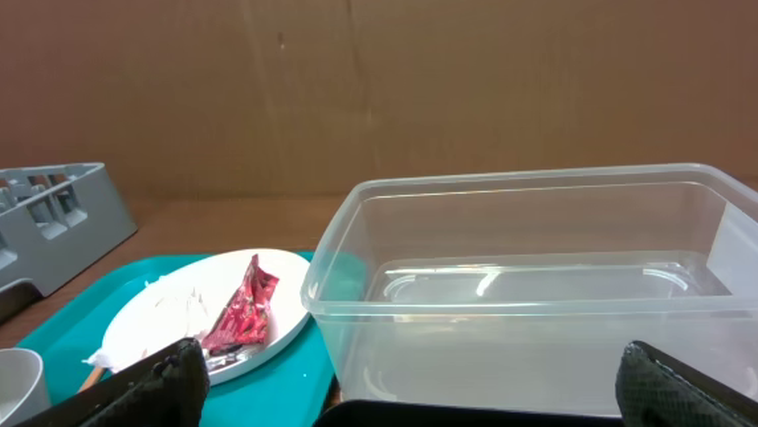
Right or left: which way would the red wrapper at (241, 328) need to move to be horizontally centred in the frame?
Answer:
right
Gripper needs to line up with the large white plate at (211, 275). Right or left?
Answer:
left
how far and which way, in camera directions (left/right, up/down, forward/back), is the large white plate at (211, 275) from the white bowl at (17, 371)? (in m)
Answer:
right: 0.083, up: 0.051, forward: 0.135
